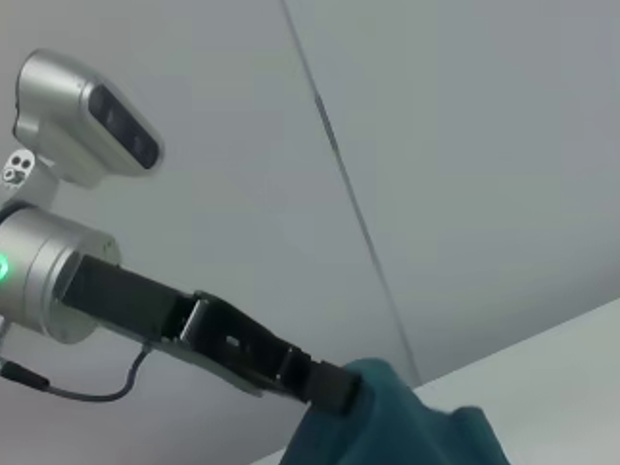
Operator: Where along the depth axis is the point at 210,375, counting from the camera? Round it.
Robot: 91 cm.
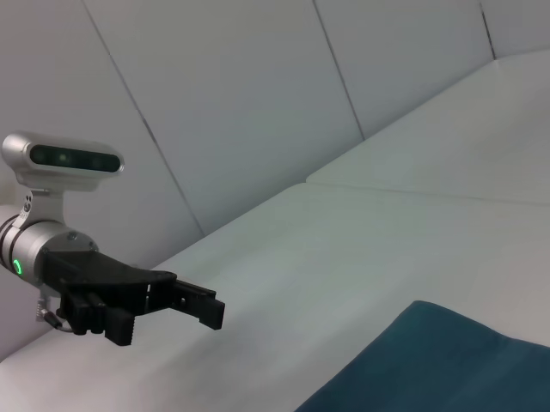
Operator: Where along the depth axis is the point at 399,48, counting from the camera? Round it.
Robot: 110 cm.
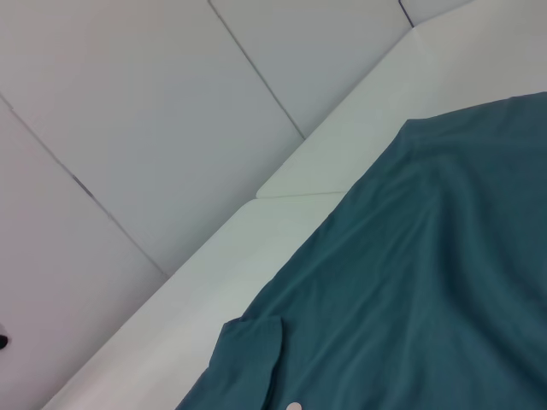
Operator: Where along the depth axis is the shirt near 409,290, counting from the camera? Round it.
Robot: 47 cm.
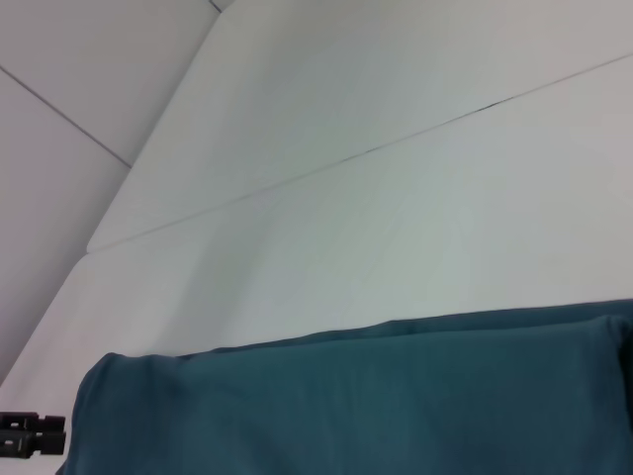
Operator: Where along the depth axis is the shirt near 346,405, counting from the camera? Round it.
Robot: 35 cm.
